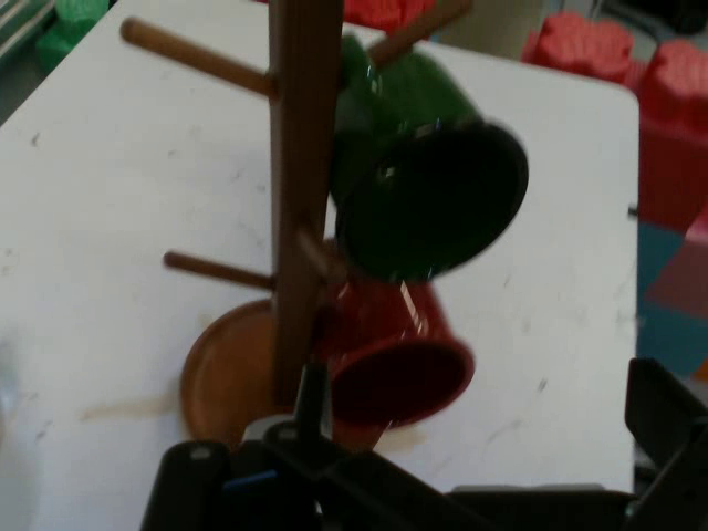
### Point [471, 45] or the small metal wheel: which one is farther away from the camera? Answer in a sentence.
The camera can't see the small metal wheel from here.

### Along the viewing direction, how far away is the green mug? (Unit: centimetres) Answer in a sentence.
The depth of the green mug is 32.7 centimetres.

